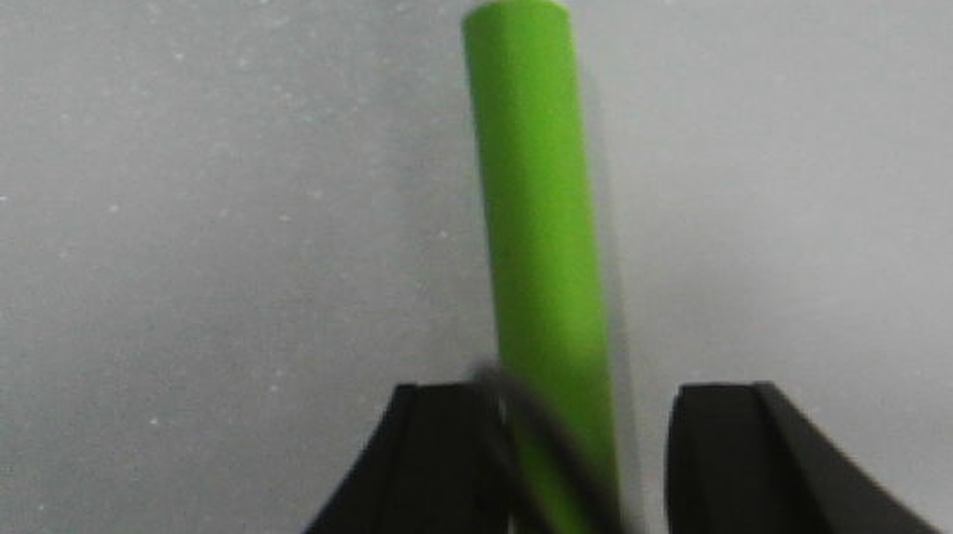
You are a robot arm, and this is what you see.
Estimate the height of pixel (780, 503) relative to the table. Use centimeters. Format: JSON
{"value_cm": 4}

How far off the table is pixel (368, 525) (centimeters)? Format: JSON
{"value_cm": 5}

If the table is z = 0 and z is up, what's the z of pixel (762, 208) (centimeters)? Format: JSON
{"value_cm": 0}

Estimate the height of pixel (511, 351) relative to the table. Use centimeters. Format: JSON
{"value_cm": 2}

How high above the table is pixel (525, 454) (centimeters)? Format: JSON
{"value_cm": 2}

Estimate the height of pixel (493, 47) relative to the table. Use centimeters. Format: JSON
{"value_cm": 2}

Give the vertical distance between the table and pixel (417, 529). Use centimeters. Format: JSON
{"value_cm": 5}

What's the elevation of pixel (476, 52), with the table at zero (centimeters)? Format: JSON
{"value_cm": 2}

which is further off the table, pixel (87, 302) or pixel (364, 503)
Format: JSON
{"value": "pixel (364, 503)"}

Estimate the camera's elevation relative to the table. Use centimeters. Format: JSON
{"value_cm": 13}

